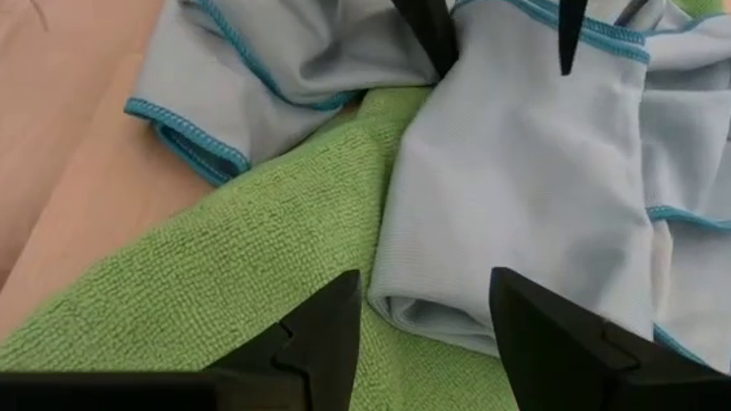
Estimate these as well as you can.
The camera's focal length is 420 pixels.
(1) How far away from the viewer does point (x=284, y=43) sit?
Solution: 18.0 cm.
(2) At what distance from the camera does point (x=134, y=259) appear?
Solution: 13.7 cm.
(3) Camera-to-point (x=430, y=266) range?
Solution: 15.3 cm.
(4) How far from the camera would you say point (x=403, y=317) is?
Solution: 15.1 cm.
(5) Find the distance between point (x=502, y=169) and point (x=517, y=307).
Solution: 11.0 cm.
